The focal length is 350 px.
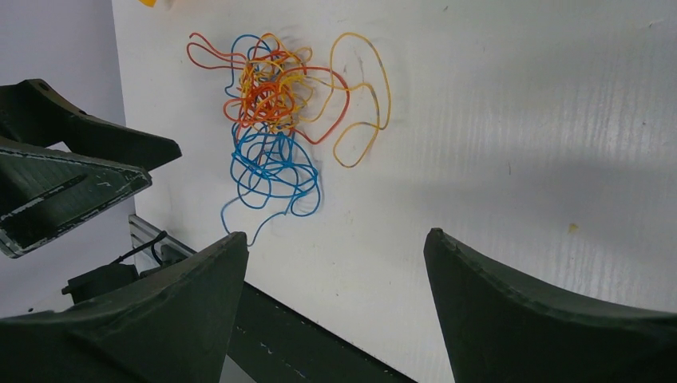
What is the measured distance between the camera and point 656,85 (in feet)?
0.475

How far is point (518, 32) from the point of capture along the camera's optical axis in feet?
0.588

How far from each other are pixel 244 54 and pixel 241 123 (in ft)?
0.237

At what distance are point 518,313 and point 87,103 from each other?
0.835 meters

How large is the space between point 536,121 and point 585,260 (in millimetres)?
76

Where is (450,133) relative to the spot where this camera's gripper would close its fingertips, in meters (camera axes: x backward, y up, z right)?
(-0.064, 0.053, 0.074)

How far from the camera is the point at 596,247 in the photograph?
16.7 centimetres

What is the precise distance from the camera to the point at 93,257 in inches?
29.14

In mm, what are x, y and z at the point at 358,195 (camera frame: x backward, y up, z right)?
(-275, -4, 19)

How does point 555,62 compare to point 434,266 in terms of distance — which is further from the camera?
point 555,62

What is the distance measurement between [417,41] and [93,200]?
230 millimetres

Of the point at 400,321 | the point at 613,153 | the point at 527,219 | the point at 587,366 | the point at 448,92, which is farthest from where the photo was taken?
the point at 400,321

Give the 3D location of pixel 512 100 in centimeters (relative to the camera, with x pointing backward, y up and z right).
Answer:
(-18.6, 4.9, 9.8)

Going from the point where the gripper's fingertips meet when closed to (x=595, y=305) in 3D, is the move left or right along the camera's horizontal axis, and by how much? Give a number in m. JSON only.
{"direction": "right", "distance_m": 0.053}

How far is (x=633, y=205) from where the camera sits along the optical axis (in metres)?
0.155

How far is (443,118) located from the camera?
0.706 ft

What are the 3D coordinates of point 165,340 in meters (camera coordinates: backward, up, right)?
(-0.078, -0.035, -0.039)

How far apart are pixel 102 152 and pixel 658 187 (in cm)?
36.5

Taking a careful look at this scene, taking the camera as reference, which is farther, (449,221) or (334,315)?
(334,315)

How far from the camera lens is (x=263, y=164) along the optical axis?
0.358 m

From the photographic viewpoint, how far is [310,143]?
307mm

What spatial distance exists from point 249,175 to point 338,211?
0.459 ft

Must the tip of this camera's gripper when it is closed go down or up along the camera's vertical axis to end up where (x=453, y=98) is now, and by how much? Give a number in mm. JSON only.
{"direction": "up", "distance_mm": 74}

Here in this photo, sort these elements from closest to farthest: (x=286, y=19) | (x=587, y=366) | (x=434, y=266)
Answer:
(x=587, y=366), (x=434, y=266), (x=286, y=19)

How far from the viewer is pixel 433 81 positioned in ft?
0.710

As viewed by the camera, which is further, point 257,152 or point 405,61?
point 257,152

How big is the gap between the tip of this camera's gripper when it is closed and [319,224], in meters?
0.165
